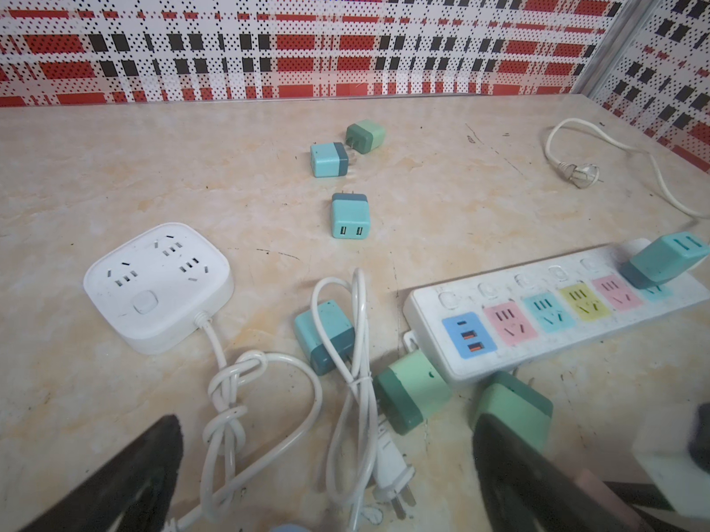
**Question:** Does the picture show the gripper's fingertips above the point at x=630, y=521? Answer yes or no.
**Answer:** Yes.

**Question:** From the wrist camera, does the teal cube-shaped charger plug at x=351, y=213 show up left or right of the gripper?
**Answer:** Right.

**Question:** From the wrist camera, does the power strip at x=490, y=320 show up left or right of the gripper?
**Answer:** Right.

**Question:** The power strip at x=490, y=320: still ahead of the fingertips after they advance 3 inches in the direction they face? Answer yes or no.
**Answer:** Yes.

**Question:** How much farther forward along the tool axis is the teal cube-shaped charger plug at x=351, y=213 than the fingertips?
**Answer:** 253 millimetres.

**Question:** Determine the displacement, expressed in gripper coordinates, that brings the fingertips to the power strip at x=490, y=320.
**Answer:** Right by 140 millimetres; down by 67 millimetres; forward by 143 millimetres.

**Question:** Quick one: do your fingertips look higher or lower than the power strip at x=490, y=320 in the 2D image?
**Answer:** Lower.

